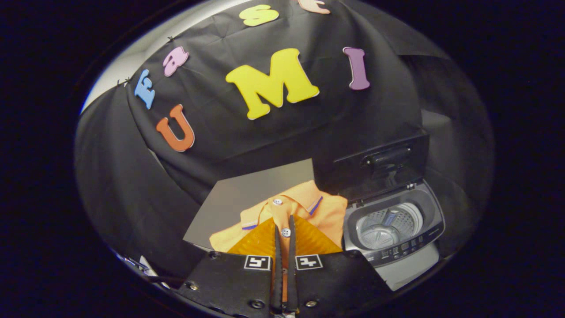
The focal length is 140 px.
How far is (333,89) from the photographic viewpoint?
22.86 inches

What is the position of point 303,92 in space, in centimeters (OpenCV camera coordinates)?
(7.9, -35.9, 57.7)

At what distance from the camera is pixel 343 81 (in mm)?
553

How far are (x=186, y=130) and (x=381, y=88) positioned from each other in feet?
3.746

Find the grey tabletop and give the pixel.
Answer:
(247, 190)

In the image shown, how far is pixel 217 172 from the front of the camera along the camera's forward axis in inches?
33.62

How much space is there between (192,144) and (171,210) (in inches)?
23.48

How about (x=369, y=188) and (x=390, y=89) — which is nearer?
(x=369, y=188)

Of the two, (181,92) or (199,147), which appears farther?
(199,147)

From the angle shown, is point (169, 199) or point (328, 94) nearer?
point (328, 94)

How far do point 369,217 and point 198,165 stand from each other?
38.60 inches

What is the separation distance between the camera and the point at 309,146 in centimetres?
78.0

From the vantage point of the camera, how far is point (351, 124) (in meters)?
0.709

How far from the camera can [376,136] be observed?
2.469ft

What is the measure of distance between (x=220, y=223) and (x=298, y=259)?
27.4cm

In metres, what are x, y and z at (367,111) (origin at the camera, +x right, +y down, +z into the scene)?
(0.459, -0.320, 0.659)

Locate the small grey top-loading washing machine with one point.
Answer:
(397, 229)

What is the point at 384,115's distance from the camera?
66.0 cm

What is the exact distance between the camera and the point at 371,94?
59.4 cm
